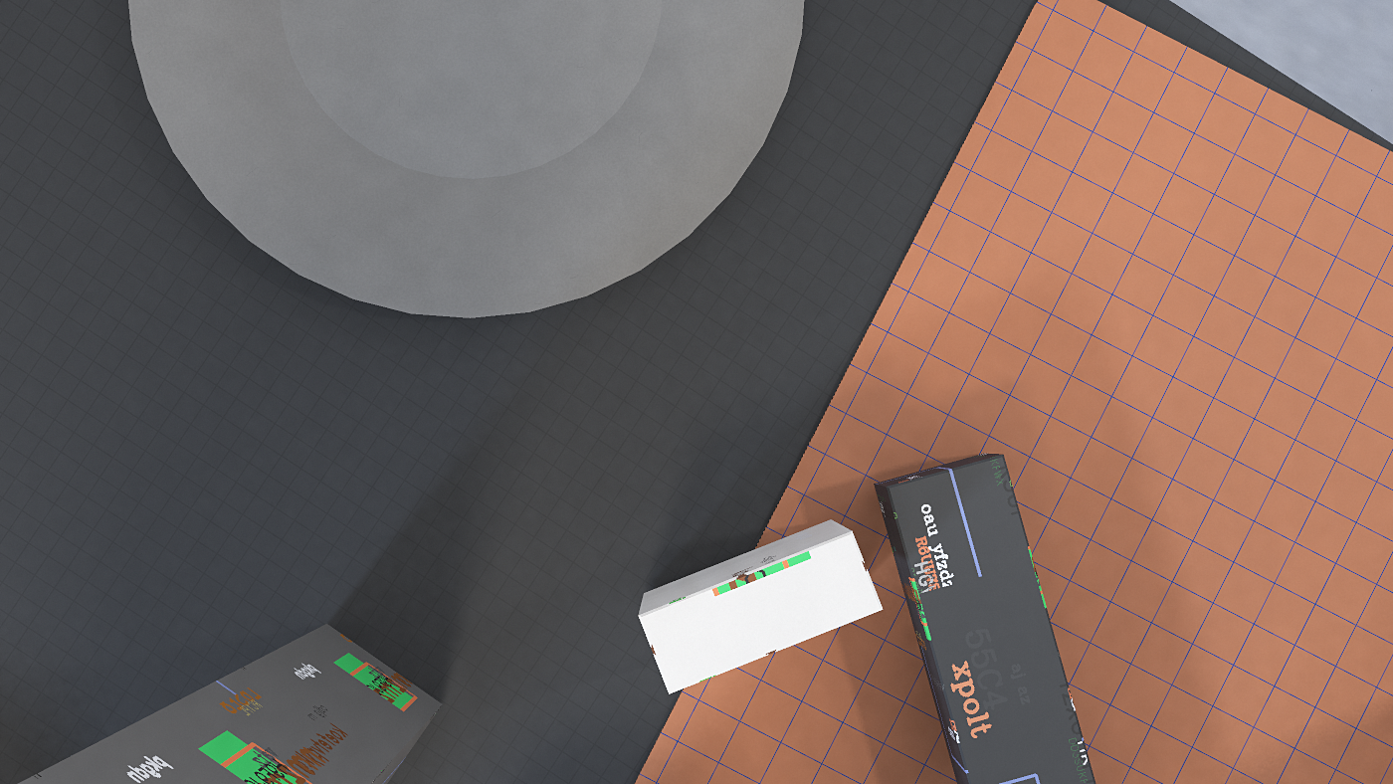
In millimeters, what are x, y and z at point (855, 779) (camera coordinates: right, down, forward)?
(58, 141, 569)

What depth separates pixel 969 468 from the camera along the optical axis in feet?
1.758

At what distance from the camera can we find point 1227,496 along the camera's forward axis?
0.573 meters

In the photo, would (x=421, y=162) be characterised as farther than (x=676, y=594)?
Yes

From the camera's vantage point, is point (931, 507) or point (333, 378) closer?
point (931, 507)

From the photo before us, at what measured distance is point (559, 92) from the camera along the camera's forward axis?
57.4 cm

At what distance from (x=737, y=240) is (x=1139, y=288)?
149mm

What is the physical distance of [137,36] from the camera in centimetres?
56.3

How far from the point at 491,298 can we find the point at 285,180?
0.087 metres

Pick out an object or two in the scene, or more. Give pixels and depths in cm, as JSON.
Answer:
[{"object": "box", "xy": [757, 604], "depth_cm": 49.8}]

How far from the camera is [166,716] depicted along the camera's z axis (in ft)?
1.271

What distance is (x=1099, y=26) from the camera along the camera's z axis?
22.77 inches

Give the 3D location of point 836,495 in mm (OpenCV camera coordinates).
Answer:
(51, 38, 572)

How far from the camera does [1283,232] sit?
57.7cm

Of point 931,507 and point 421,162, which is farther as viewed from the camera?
point 421,162

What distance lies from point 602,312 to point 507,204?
52 mm

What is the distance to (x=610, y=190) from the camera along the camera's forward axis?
22.31 inches

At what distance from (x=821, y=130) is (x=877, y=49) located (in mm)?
37
